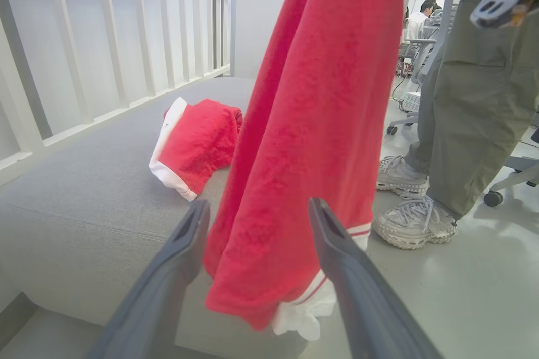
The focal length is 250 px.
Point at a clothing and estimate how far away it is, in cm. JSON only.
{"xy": [495, 65], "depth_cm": 52.3}
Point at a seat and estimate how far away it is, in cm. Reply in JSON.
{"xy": [533, 172], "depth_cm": 102.7}
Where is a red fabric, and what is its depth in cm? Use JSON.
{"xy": [201, 142], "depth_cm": 38.6}
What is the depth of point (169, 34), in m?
1.243
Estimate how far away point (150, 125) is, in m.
0.556
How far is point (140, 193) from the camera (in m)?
0.377
